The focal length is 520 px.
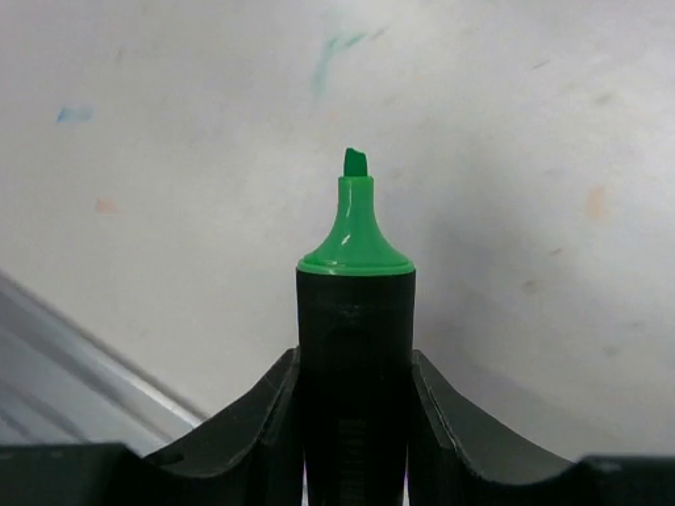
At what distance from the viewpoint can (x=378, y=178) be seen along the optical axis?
17.5 centimetres

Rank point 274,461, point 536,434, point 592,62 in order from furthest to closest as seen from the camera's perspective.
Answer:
point 536,434
point 592,62
point 274,461

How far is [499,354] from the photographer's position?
170mm

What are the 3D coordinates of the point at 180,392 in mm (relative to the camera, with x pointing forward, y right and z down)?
(215, -65, 58)

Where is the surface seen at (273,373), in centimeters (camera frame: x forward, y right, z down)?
(12.2, -1.5, 2.9)

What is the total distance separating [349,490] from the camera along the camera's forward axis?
0.121 m

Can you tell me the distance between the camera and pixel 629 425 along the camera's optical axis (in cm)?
15.9

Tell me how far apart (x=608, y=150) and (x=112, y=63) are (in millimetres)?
177

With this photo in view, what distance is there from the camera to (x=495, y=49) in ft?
0.513

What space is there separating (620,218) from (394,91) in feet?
0.264

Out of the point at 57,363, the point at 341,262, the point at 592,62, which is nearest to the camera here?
the point at 341,262

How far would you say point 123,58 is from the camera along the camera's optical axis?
0.199m

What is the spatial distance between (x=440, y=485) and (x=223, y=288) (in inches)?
5.16

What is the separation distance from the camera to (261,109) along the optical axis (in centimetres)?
18.4

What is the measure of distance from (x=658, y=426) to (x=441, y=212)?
9.7 cm

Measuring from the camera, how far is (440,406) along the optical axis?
9.9cm

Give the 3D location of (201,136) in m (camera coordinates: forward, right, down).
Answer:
(0.193, -0.049, -0.043)

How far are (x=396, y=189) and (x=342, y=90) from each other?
38 mm

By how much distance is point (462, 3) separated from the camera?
158mm

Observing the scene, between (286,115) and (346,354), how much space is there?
0.098 metres

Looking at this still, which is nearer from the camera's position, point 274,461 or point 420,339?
point 274,461

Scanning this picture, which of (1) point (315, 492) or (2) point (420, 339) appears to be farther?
(2) point (420, 339)

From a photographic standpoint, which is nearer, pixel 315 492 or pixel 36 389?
pixel 315 492
